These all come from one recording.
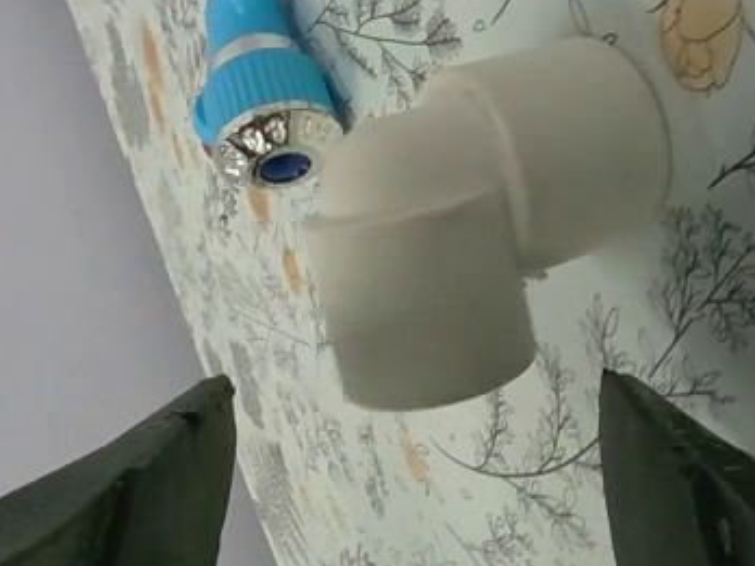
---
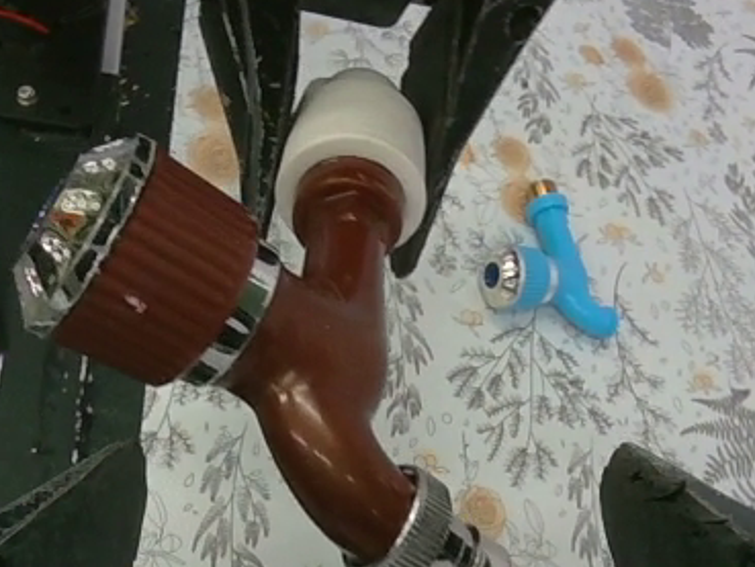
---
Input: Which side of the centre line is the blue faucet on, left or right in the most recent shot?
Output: Right.
